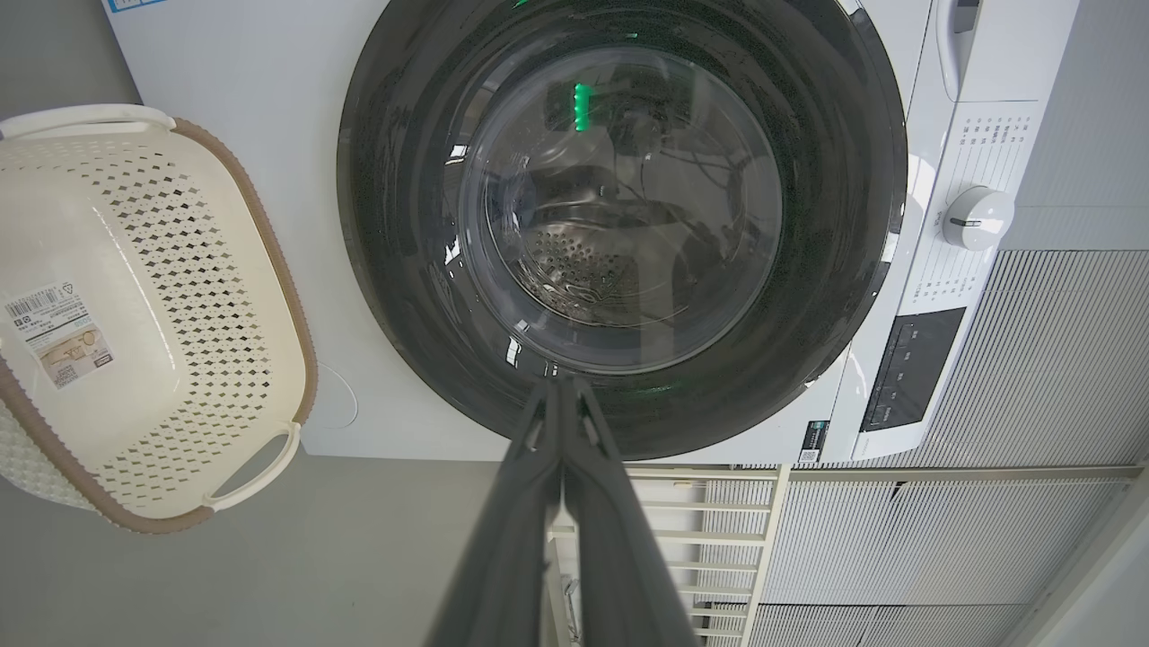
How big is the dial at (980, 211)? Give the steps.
Real size ≈ 4.8 cm
Edge pixels: (969, 249), (988, 188)
Size in pixels = √((988 − 969)² + (249 − 188)²) = 64 px
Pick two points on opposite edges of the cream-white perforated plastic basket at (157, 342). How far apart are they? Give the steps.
Real size ≈ 29.4 cm
Edge pixels: (157, 110), (157, 532)
Size in pixels = 532 − 110 = 422 px
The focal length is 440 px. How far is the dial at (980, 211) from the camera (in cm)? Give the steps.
Distance from the camera = focal length × real size ÷ size in pixels = 440 × 4.8 ÷ 64 = 33.0 cm
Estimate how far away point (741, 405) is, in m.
0.404
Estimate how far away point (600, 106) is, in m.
0.353
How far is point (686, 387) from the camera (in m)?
0.416
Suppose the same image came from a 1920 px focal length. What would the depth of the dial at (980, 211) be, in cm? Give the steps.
Distance from the camera = focal length × real size ÷ size in pixels = 1920 × 4.8 ÷ 64 = 144.0 cm
